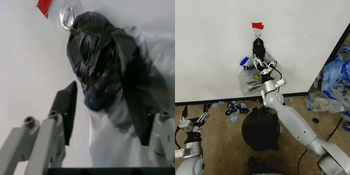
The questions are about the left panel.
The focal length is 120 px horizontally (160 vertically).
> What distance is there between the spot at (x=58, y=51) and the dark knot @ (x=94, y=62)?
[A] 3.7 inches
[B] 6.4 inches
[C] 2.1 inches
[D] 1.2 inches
A
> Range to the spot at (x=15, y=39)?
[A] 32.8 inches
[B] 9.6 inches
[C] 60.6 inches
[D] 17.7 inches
B
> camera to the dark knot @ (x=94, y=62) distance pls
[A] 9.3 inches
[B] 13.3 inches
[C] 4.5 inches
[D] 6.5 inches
C
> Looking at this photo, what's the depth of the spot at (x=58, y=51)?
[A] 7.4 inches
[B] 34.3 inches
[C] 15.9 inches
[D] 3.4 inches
A
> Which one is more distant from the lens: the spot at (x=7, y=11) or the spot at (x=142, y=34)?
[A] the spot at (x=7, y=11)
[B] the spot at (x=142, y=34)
A
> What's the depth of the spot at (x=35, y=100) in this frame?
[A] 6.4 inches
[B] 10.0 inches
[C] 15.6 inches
B
